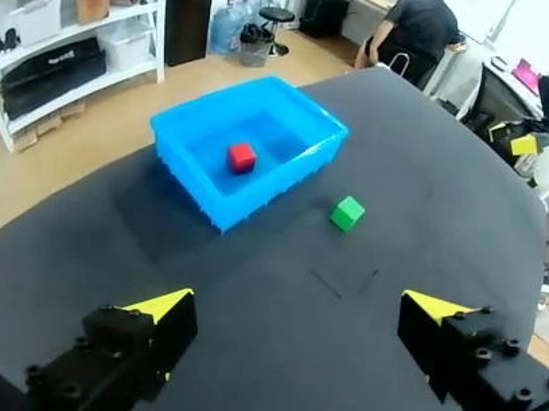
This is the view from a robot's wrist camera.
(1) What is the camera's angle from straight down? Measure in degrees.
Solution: 37
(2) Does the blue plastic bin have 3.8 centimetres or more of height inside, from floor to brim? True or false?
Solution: true
